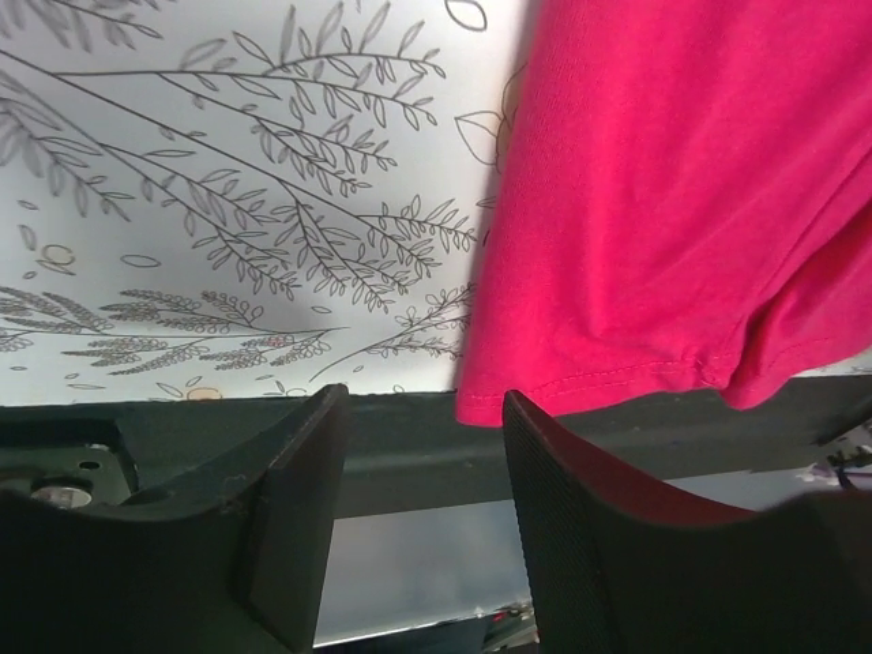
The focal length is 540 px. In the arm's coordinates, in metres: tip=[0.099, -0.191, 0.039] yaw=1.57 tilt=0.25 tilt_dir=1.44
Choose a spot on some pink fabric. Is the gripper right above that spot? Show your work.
Pink fabric: pixel (679, 244)
Spot straight below the gripper: (400, 324)
Gap right in the image ≈ 0.083 m
Gap up in the image ≈ 0.021 m
Image right, in the arm's axes = (cos(yaw), sin(yaw)) = (cos(1.57), sin(1.57)) = (0.001, 1.000)
Image up, in the arm's axes = (-sin(yaw), cos(yaw)) = (-1.000, 0.001)
Move = gap right × image right + gap up × image up = 0.083 × (0.001, 1.000) + 0.021 × (-1.000, 0.001) = (-0.021, 0.083) m
Target = tip + move = (0.099, -0.191) + (-0.021, 0.083) = (0.078, -0.108) m
Length of the move = √((-0.021)² + 0.083²) = 0.086 m
Lined up (within 0.02 m)? 0.086 ≥ 0.02, so no
